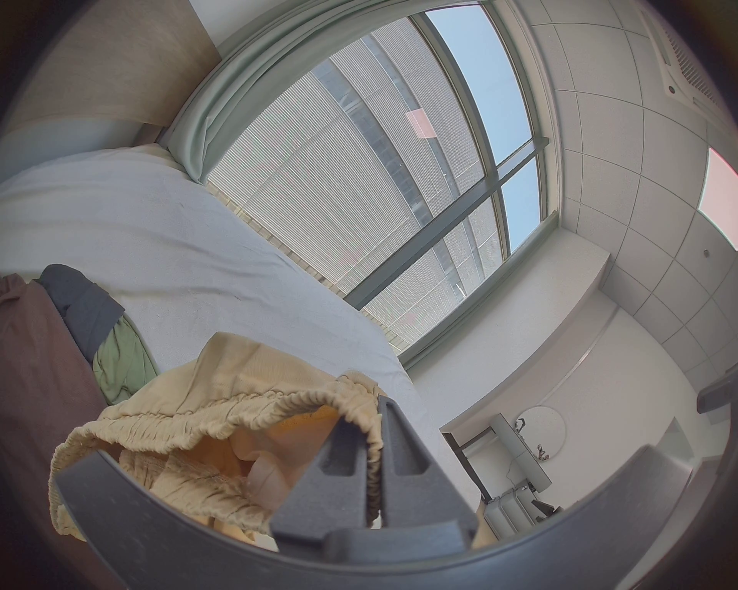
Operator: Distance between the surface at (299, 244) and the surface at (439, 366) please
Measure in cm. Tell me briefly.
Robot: It's about 177 cm.
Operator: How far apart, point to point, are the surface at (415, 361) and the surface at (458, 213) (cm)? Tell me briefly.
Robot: Estimated: 152 cm.
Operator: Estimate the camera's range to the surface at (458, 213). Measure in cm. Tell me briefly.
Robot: Depth: 141 cm.
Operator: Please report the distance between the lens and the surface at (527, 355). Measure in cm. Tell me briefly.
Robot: Roughly 154 cm from the viewpoint.
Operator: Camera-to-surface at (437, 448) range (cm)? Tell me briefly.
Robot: Estimated at 81 cm.
